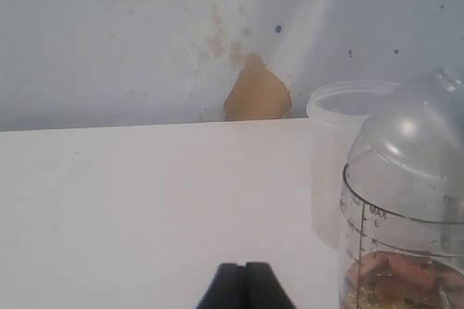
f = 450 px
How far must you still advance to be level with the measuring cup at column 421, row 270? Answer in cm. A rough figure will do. Approximately 10 cm.
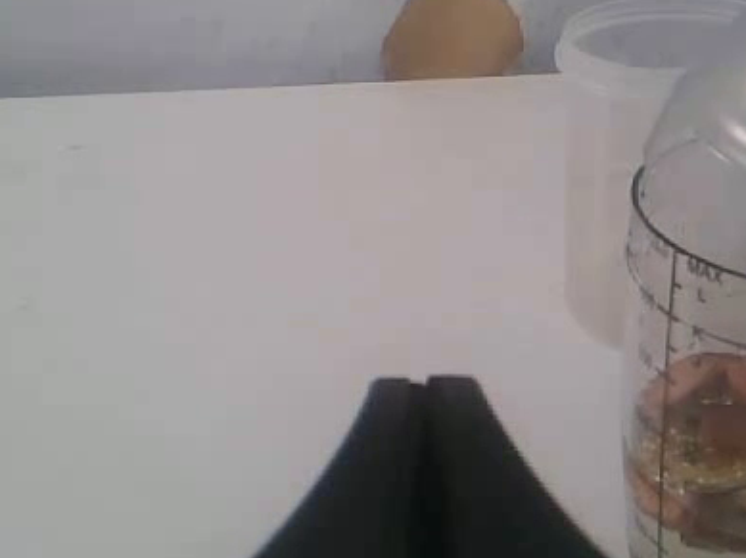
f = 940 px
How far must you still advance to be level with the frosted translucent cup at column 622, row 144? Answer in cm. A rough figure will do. Approximately 26 cm.
